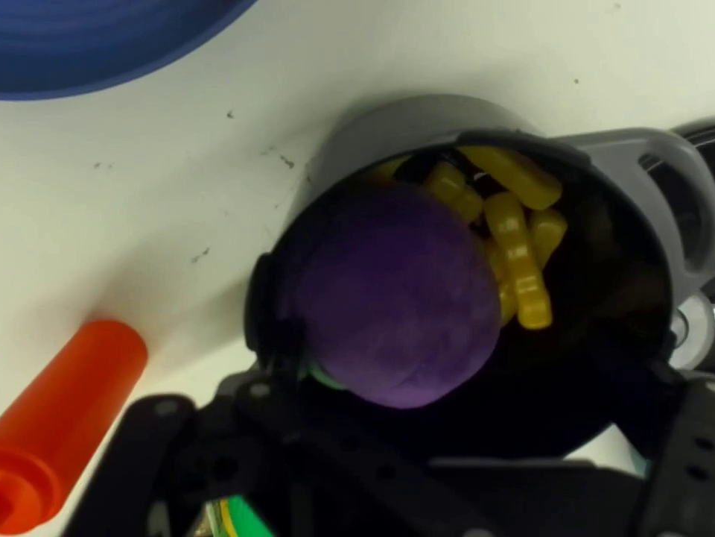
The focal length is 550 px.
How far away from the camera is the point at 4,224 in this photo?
230 mm

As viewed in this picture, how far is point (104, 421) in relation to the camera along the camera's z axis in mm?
209

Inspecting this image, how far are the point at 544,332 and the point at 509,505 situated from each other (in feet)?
0.44

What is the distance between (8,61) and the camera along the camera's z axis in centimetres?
18.3

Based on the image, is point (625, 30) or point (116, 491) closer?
point (116, 491)

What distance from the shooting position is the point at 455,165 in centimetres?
21.0

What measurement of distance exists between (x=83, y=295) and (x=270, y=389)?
0.546 ft

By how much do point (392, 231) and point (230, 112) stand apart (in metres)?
0.09

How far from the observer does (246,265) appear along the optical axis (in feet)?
0.78

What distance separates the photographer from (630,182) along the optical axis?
0.14 meters

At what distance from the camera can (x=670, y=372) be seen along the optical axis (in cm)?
13.0

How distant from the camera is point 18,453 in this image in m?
0.17

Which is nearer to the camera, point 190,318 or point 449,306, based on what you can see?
point 449,306

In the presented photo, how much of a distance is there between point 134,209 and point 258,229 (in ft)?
0.17

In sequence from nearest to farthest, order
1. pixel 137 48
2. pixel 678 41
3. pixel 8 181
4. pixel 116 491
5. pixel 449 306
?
pixel 116 491, pixel 449 306, pixel 137 48, pixel 678 41, pixel 8 181

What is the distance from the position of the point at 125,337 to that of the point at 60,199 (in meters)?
0.07

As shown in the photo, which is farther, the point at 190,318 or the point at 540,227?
the point at 190,318

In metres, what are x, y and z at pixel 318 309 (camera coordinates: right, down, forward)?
(-0.011, 0.012, 0.152)

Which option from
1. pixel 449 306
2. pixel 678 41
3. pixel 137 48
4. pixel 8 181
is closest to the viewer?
pixel 449 306

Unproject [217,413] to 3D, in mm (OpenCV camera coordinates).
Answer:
(-29, 30, 114)

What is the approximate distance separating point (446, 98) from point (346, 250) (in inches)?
3.05

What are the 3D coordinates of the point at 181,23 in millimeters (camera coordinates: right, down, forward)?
(-58, -80, 177)

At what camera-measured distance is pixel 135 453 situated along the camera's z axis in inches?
3.74
